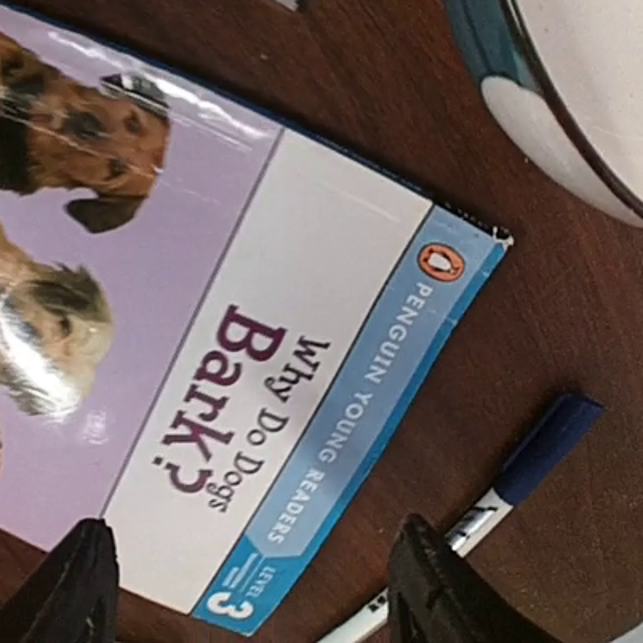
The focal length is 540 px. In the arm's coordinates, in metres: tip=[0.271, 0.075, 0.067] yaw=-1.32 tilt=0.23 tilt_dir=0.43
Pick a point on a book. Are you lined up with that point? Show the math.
Book: at (79, 287)
Where the gripper would land: (257, 421)
Gap right in the image ~ -0.046 m
Gap up in the image ~ 0.039 m
Image right, in the arm's axes = (cos(yaw), sin(yaw)) = (cos(-1.32), sin(-1.32)) = (0.248, -0.969)
Image up, in the arm's axes = (-sin(yaw), cos(yaw)) = (0.969, 0.248)
Move = gap right * image right + gap up * image up = -0.046 * (0.248, -0.969) + 0.039 * (0.969, 0.248) = (0.026, 0.054) m
New position = tip + move = (0.271, 0.075) + (0.026, 0.054) = (0.297, 0.129) m
Length of the move = sqrt(0.026**2 + 0.054**2) = 0.060 m
Lined up (within 0.02 m)? 0.060 >= 0.02, so no
